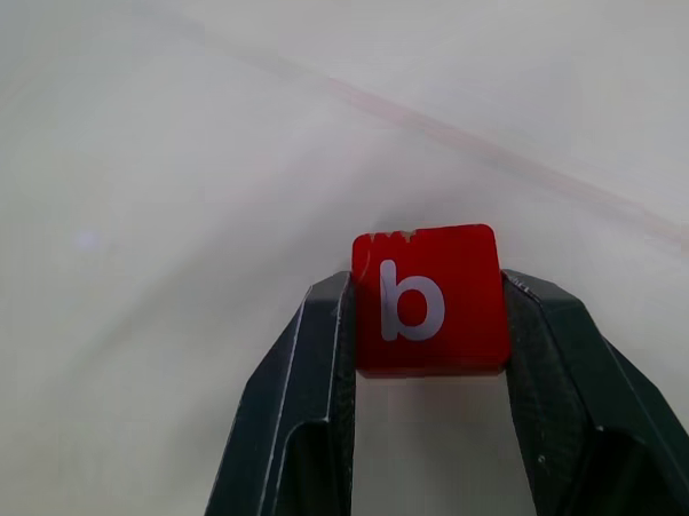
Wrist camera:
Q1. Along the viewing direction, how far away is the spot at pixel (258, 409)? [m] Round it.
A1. about 0.06 m

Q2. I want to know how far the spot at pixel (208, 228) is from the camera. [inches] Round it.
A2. about 5 in

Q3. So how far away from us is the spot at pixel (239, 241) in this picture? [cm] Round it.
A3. about 13 cm

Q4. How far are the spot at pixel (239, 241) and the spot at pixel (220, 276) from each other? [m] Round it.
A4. about 0.01 m

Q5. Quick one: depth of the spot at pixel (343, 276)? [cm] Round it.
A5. about 10 cm

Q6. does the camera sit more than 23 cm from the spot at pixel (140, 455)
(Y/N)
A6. N

